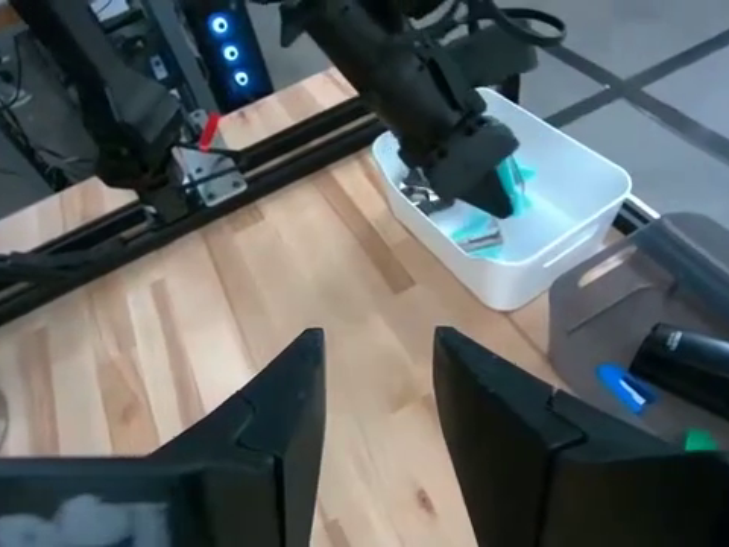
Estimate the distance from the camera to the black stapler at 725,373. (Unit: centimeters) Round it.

About 33 cm

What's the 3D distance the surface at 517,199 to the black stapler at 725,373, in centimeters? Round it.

About 18 cm

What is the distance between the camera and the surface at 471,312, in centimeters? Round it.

About 44 cm

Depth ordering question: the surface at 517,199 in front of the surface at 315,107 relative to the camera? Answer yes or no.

Yes

